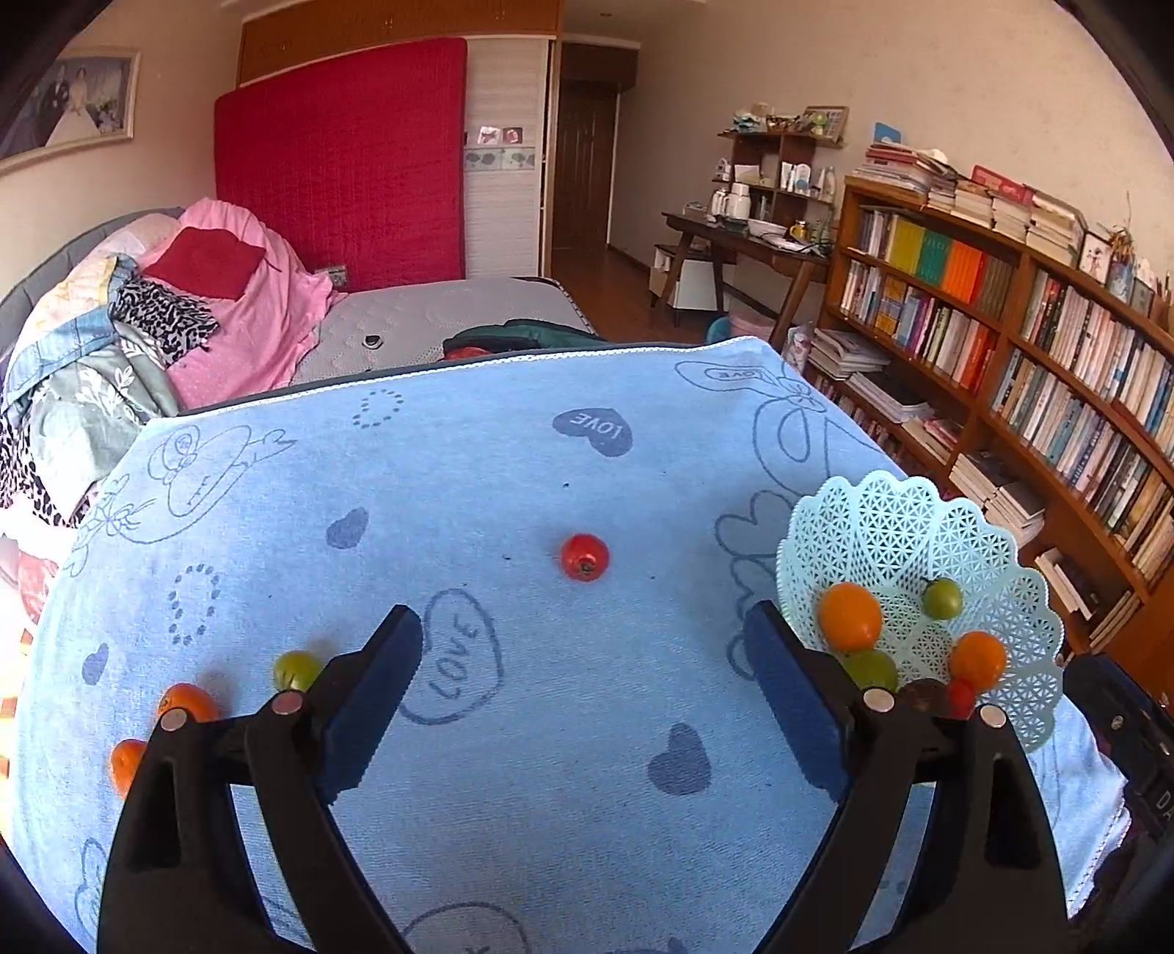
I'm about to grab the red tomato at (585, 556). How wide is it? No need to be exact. 29 mm.
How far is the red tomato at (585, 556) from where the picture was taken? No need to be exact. 253 mm.
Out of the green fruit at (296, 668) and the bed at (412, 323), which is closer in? The green fruit.
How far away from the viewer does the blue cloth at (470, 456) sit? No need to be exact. 349 mm.
